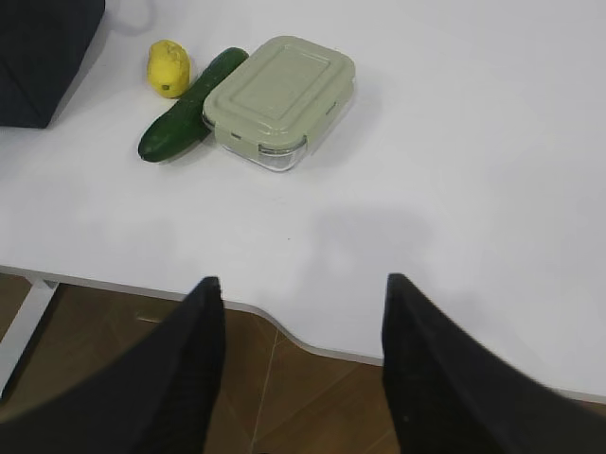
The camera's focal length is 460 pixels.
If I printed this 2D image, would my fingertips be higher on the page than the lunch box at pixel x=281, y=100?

no

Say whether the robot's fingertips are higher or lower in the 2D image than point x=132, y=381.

higher

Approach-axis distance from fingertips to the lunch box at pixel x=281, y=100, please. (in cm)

31.4

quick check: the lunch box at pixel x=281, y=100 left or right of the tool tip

left

